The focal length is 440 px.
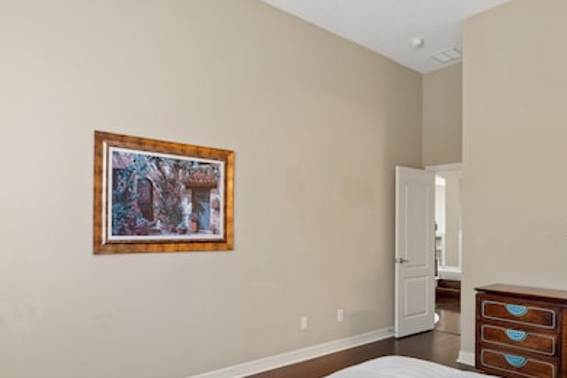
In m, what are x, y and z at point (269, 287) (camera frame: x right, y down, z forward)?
(-0.13, 0.92, 4.06)

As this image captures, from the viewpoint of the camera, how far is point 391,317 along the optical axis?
211 inches

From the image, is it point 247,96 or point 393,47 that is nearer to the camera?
point 247,96

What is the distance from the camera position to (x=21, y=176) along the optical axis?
2.73 metres

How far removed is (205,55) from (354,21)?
1666 millimetres

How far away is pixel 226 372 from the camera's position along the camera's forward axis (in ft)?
12.0

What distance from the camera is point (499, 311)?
3.54 meters

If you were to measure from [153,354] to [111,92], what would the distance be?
77.1 inches

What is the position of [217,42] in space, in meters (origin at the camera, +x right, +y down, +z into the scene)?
(-0.57, -1.23, 3.84)

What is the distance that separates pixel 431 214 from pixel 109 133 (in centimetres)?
414

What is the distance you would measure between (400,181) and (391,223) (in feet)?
1.69

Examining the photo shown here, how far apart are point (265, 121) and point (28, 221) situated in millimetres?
2189

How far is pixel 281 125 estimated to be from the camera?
4282 mm

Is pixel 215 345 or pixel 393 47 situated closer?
pixel 215 345

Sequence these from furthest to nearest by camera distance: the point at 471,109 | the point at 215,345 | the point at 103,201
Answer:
the point at 471,109 > the point at 215,345 > the point at 103,201

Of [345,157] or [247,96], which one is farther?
[345,157]

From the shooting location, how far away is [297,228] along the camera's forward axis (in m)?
4.33

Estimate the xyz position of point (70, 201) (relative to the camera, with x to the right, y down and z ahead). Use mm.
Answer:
(-1435, 87, 2912)

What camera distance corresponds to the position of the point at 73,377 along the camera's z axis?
9.32 ft

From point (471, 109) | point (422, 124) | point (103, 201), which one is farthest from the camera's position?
point (422, 124)

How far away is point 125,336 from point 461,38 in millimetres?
4399

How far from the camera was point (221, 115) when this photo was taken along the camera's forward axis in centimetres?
382

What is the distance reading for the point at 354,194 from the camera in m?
4.94
